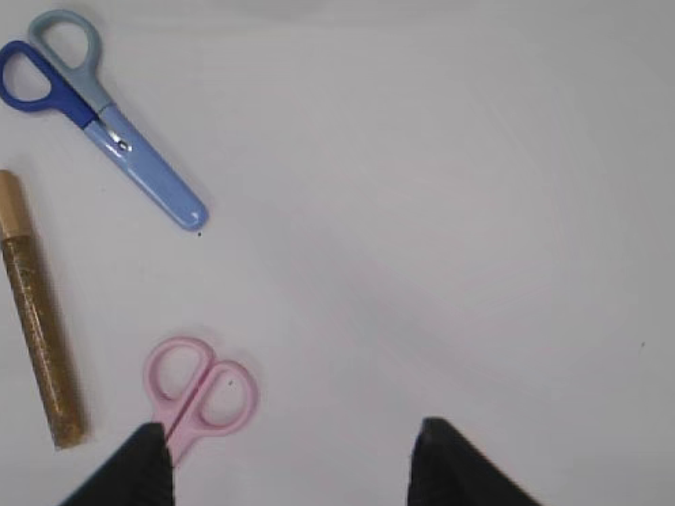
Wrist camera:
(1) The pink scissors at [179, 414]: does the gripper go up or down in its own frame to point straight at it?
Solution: Down.
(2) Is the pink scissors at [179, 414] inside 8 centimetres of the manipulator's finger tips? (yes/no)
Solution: No.
